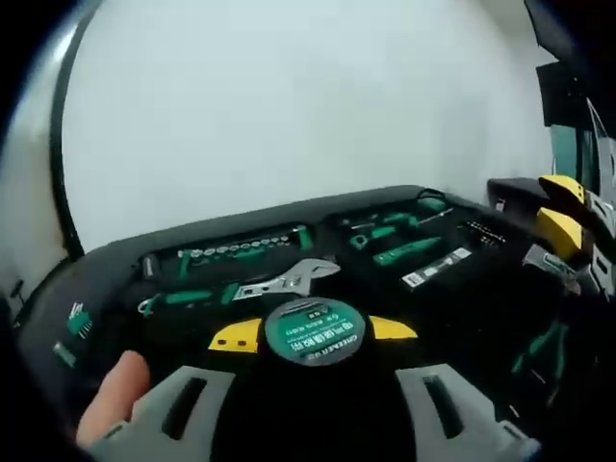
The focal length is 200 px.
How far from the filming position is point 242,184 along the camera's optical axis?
49.1 centimetres

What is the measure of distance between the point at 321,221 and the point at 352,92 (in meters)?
0.429

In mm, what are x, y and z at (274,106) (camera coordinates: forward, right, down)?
(439, -94, -314)

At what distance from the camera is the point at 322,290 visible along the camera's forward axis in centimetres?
15.8

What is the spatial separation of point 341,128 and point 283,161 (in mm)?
185

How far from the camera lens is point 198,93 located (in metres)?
0.364

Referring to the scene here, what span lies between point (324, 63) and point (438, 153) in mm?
522

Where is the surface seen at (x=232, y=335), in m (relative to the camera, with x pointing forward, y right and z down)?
(0.085, -0.039, 0.051)

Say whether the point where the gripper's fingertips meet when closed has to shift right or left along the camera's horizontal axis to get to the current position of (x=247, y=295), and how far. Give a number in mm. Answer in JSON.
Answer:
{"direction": "left", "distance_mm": 51}

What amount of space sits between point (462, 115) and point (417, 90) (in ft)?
0.992

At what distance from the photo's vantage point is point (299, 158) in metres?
0.510

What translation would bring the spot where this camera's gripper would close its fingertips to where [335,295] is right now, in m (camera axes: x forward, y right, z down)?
(0.028, 0.021, -0.001)

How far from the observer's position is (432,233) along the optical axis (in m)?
0.235

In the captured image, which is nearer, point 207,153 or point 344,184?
point 207,153

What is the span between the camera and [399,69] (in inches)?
18.49

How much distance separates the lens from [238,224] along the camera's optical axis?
0.408 meters

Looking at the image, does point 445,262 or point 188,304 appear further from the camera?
point 445,262

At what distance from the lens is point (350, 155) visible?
1.790 ft

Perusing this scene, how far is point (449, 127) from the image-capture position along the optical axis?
1.976 feet

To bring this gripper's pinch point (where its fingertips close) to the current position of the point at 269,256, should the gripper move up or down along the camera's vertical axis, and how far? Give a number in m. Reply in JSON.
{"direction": "up", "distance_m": 0.023}

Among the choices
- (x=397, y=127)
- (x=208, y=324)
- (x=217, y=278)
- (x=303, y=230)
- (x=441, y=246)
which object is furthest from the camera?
(x=397, y=127)

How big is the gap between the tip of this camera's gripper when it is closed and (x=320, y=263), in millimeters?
75

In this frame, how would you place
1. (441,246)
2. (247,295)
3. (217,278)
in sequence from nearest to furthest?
(247,295), (217,278), (441,246)

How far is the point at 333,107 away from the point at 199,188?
41.3 cm

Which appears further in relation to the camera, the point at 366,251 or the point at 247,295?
the point at 366,251

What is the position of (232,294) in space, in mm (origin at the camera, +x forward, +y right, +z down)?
(159, -68, 53)

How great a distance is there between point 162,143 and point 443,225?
2.042 ft
